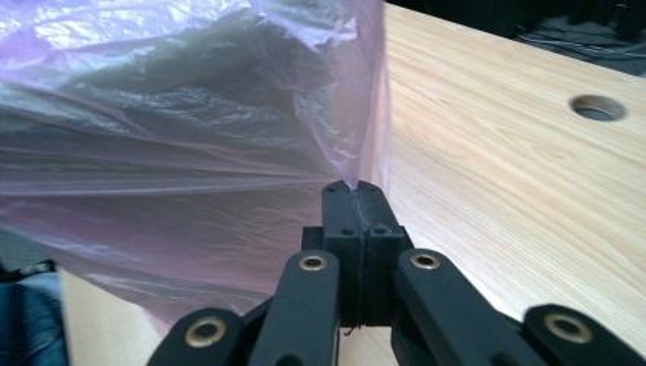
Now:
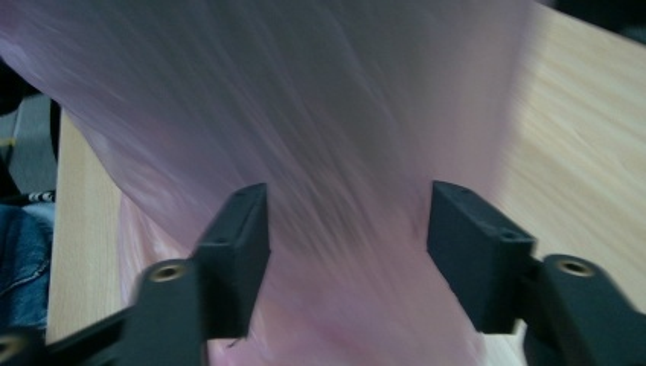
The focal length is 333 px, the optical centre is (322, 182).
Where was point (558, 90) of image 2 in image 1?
[479, 96]
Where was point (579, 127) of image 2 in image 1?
[500, 124]
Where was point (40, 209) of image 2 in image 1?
[37, 282]
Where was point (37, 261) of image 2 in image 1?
[48, 328]
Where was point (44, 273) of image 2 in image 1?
[59, 337]
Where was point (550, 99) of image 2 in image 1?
[474, 104]
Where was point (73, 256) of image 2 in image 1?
[86, 315]
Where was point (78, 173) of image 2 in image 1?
hidden
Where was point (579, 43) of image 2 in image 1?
[491, 52]
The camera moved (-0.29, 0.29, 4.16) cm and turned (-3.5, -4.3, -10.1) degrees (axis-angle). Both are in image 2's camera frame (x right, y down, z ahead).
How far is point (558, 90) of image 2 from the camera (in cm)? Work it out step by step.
Same point in image 1: (479, 96)
Lens distortion: small
With the camera's turn undone = (479, 96) rotated by (3.5, 4.3, 10.1) degrees = (529, 103)
Parallax in x = 529 - 558 = -29 px
Pixels from centre = 529 - 322 = 207 px
Depth = (focal length * move right - pixels from centre * move ahead) / parallax = (333 * (-0.29) - 207 * 4.16) / (-29) = (-96.57 - 861.12) / (-29) = -957.69 / (-29) = 33.0 cm
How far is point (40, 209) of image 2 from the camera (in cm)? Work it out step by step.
Same point in image 1: (37, 282)
Lens distortion: small
With the camera's turn undone = (37, 282) rotated by (3.5, 4.3, 10.1) degrees = (70, 210)
Parallax in x = 70 - 40 = 30 px
Pixels from centre = 70 - 322 = -252 px
Depth = (focal length * move right - pixels from centre * move ahead) / parallax = (333 * (-0.29) - (-252) * 4.16) / 30 = (-96.57 - (-1048.32)) / 30 = 951.75 / 30 = 31.7 cm
